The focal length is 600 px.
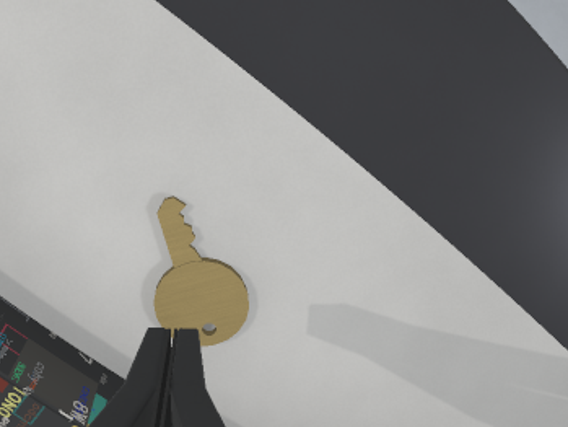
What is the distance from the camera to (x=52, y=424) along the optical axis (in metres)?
0.137

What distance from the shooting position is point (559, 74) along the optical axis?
0.530 feet

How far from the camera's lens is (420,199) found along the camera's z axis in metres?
0.167

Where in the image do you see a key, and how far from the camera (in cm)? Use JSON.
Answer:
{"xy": [197, 284], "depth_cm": 16.1}

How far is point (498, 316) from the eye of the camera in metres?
0.182

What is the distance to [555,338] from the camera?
18.9cm

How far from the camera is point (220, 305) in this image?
164mm

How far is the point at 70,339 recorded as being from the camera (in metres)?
0.165
